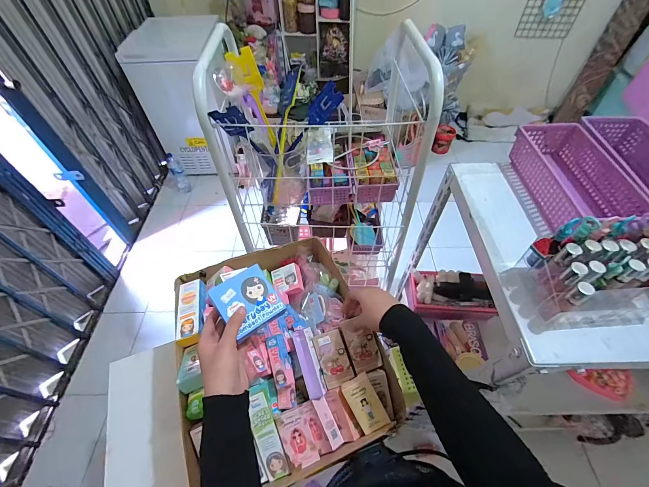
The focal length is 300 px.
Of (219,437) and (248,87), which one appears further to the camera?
(248,87)

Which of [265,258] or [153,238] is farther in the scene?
[153,238]

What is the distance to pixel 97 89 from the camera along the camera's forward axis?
63.30 inches

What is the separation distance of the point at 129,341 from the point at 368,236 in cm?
127.0

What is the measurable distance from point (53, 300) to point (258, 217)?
1.082 metres

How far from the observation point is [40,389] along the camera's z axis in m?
1.282

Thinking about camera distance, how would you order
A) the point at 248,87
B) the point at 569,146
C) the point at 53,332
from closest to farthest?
the point at 569,146, the point at 248,87, the point at 53,332

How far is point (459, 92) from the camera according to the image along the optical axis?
7.643 feet

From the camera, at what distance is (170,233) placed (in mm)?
1963

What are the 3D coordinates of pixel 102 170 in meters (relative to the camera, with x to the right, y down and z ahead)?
(-1.217, -0.399, 1.663)

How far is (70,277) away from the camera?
56.97 inches

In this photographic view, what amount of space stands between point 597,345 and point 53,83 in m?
2.042

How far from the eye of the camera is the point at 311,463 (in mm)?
467

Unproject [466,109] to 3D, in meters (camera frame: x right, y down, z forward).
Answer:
(1.117, -1.060, 2.395)

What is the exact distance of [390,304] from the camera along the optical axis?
439 mm

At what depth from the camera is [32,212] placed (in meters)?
1.249

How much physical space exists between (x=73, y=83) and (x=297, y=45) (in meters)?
1.322

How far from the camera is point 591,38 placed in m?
1.850

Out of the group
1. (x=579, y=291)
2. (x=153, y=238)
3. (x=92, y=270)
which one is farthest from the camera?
(x=153, y=238)

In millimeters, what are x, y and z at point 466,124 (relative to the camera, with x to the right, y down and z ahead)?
(1129, -949, 2421)

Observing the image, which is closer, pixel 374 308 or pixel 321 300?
pixel 374 308

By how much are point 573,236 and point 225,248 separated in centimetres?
173.5

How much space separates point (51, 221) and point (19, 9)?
84.8 cm
